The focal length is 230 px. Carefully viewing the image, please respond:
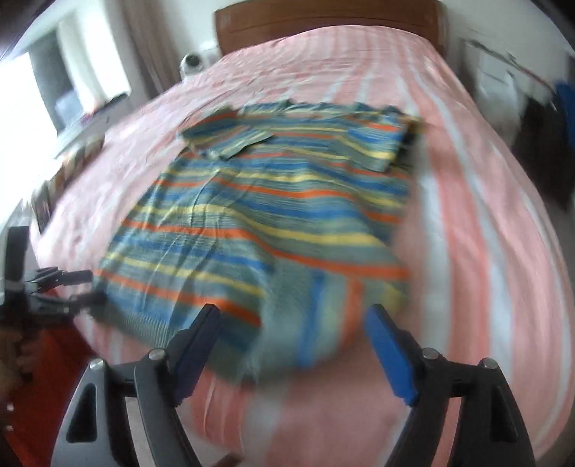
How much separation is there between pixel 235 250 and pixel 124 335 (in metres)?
0.159

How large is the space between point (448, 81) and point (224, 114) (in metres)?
1.021

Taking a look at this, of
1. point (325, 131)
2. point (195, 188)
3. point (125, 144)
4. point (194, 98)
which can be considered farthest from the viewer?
point (194, 98)

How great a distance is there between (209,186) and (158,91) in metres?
2.407

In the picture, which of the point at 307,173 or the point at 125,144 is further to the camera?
the point at 125,144

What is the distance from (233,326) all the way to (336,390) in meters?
0.093

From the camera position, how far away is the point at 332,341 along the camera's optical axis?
0.146 meters

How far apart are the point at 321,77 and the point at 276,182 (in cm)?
57.6

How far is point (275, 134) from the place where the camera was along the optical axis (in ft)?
1.174

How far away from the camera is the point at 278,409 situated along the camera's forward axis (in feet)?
0.429

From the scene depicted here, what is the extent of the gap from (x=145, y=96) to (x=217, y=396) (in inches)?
104.71

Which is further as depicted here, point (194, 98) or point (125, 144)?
point (194, 98)

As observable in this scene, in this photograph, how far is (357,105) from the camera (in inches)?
15.22

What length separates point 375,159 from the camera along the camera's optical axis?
275 millimetres

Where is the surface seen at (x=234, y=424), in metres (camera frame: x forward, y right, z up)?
(0.127, -0.042, -0.146)

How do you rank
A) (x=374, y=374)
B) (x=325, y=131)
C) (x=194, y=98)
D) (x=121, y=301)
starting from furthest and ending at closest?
(x=194, y=98) → (x=325, y=131) → (x=121, y=301) → (x=374, y=374)

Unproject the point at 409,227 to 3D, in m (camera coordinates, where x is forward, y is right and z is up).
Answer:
(0.210, 0.125, 0.007)

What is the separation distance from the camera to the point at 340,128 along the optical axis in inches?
13.63

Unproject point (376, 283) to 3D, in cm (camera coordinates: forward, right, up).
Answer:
(16.3, 6.8, -3.8)

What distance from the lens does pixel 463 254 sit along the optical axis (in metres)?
0.180

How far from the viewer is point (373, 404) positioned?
0.396ft

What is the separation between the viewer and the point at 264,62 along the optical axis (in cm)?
98.3
